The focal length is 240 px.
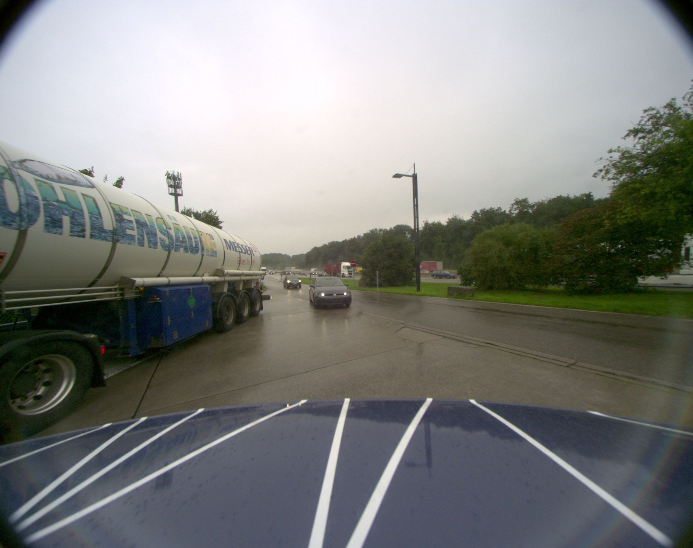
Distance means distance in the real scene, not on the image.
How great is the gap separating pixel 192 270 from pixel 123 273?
186 cm

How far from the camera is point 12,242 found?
2.56 m

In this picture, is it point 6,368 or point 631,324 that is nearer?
point 6,368

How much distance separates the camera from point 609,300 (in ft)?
33.5

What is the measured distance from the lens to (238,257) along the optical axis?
8315 mm

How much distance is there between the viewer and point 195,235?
6.06 meters

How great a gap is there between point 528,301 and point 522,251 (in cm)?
562

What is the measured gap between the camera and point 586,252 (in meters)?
11.5

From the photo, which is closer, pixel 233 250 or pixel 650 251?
pixel 233 250

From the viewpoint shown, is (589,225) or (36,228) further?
(589,225)

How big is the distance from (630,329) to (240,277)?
1107 cm

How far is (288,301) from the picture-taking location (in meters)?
15.4

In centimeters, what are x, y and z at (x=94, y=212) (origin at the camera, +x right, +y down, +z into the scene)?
(-366, -93, 351)

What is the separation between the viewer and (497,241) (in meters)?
16.7

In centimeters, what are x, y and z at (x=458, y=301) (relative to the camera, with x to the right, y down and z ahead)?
(592, 135, 1297)

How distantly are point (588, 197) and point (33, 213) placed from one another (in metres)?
106

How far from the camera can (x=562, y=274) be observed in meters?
12.8

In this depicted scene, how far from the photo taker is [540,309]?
9.54 m

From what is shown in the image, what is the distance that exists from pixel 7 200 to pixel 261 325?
6468 mm

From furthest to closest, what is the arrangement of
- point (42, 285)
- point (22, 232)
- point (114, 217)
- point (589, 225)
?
1. point (589, 225)
2. point (114, 217)
3. point (42, 285)
4. point (22, 232)

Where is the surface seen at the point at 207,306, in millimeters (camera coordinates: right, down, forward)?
(-3518, 747, 6115)

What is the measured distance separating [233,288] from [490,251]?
47.5 feet

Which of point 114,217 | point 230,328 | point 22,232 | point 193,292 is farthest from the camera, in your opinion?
point 230,328
